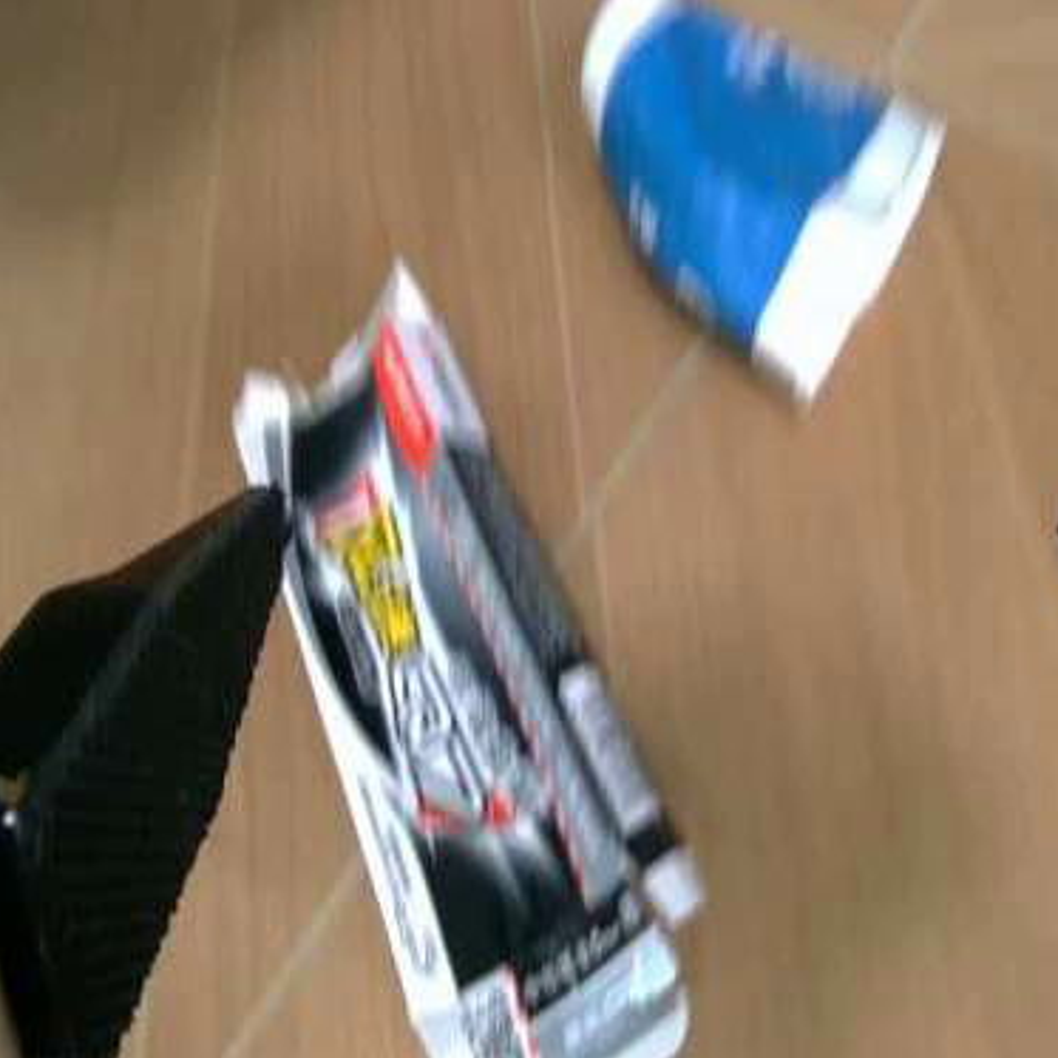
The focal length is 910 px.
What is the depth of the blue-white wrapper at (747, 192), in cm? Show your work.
Physical size ≈ 11.8 cm
Opposite edges: (582, 101), (890, 271)
Size in pixels = √((890 - 582)² + (271 - 101)²) = 352 px
Distance = focal length · physical size / size in pixels = 910 · 11.8 / 352 = 30.5 cm
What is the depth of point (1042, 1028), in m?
0.254
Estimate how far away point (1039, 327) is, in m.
0.339
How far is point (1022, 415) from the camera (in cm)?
32.6
